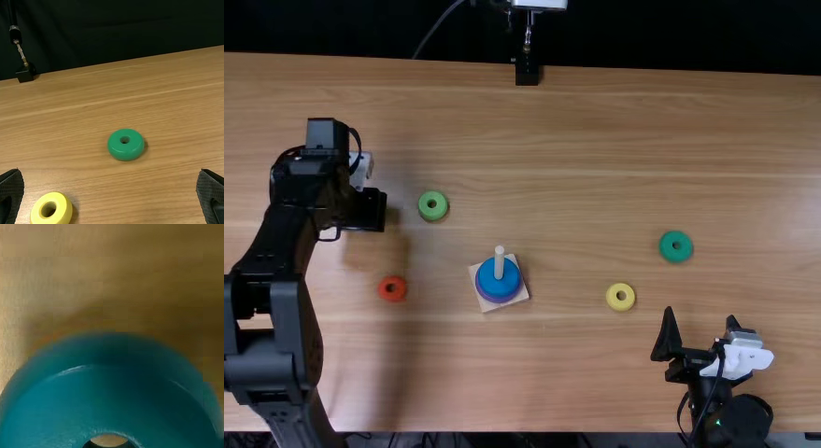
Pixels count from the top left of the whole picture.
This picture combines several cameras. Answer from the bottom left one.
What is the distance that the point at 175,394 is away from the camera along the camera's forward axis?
0.070m

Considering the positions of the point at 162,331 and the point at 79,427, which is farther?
the point at 162,331

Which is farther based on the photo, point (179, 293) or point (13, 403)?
point (179, 293)

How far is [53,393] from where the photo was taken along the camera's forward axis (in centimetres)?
6.9

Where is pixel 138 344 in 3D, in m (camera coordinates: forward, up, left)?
(0.076, -0.002, -0.007)

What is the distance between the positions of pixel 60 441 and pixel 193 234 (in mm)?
73

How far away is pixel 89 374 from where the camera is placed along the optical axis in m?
0.068

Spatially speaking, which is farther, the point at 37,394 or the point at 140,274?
the point at 140,274

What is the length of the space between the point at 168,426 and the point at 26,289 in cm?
6.2

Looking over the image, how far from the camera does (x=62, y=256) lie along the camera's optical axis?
97 mm

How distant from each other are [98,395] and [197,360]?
52 millimetres

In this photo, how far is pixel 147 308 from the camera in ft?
0.338

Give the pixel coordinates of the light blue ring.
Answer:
(107, 400)

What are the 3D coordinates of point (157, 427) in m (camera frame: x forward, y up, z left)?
(0.071, -0.021, -0.011)

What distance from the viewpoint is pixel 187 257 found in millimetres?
99

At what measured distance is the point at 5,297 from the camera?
0.327 ft

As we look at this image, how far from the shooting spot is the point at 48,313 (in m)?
0.102
